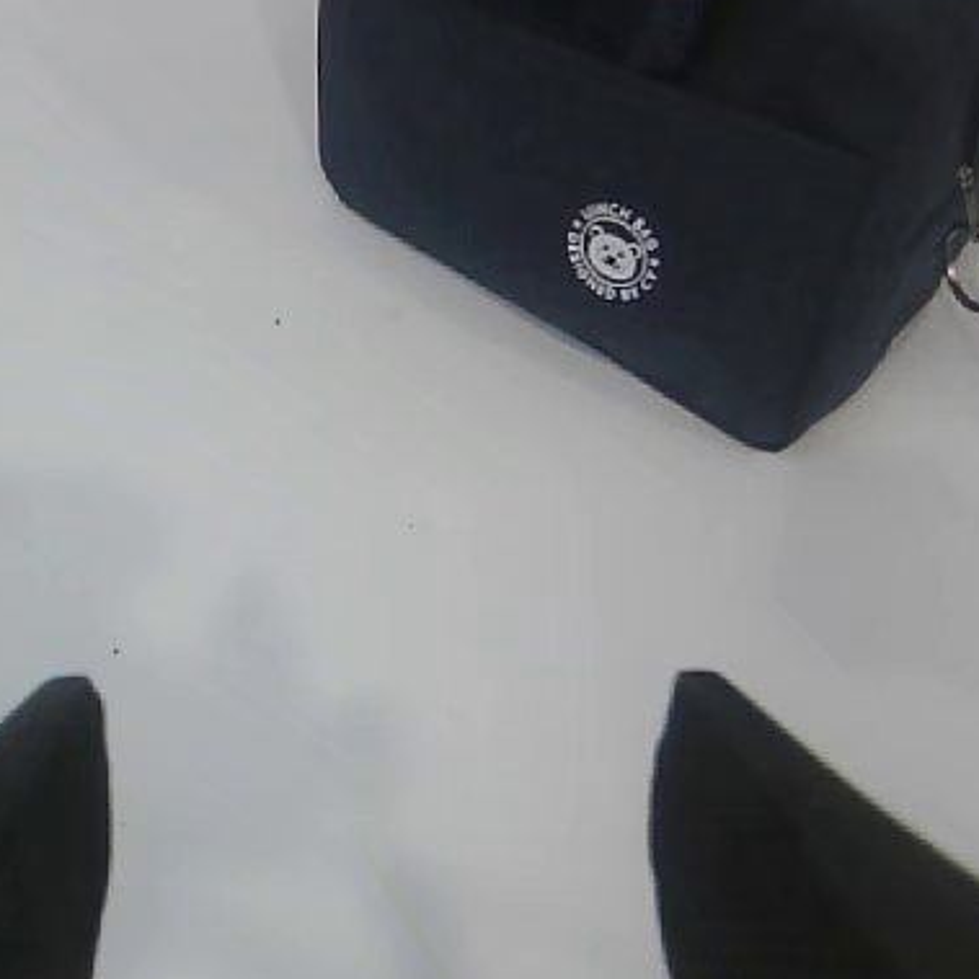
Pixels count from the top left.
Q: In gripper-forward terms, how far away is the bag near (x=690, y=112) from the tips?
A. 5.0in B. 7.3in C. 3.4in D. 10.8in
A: D
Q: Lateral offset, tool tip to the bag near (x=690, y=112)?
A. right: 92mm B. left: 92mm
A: A
